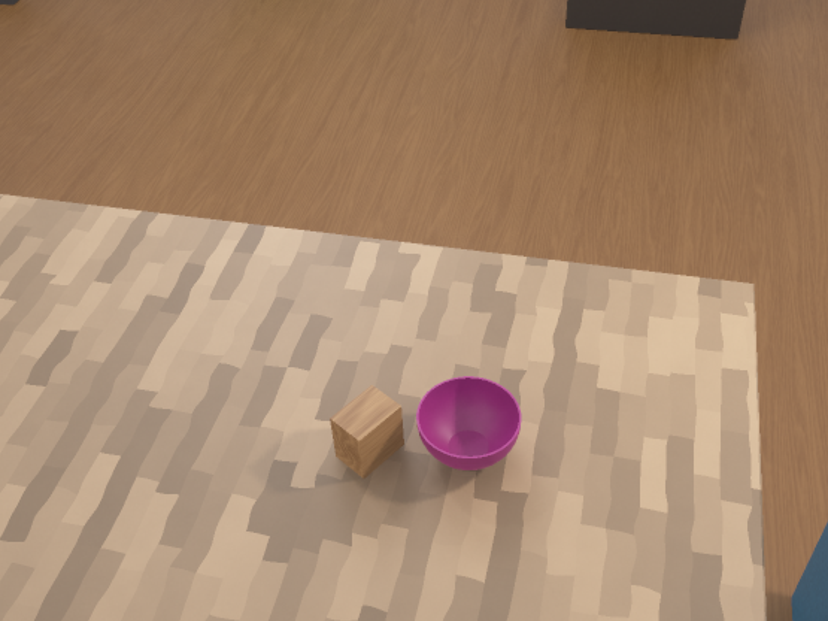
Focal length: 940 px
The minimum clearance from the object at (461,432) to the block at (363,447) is 0.013 m.
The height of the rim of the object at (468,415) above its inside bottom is 0.043 m.
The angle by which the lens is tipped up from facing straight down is 45°.
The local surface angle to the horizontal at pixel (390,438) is 90°.
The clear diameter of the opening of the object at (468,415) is 0.086 m.
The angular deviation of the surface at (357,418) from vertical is 90°.
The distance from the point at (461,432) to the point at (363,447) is 0.104 m.
